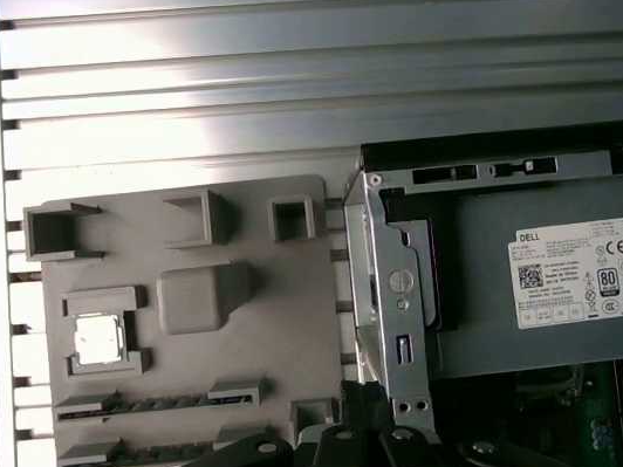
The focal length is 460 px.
Query: Looking at this photo, what's the depth of the spot at pixel 11,224 (cm)?
Result: ~36.8 cm
Query: What's the 3D distance the cpu at 101,340 to the grey fixture tray at 286,293 (cm)?
Result: ~13.8 cm
Query: Can you tell how far the cpu at 101,340 is from the camera (cm)?
Result: ~34.3 cm
Query: How far off is the ribbed metal table at 309,57 from whoever took this picture (cm)?
Result: ~36.4 cm
Query: Would the grey fixture tray at 286,293 be more than 19 cm from the camera in this shot? Answer yes or no.
Result: Yes
Query: distance the spot at pixel 0,57 and the ribbed metal table at 309,57
(Unit: cm)
Result: ~24.4 cm
Query: the depth at the spot at pixel 570,426 (cm)?
Result: ~33.0 cm
Query: For the log: distance between the spot at pixel 33,173 and the spot at pixel 11,224 (cm)?
Result: ~4.3 cm
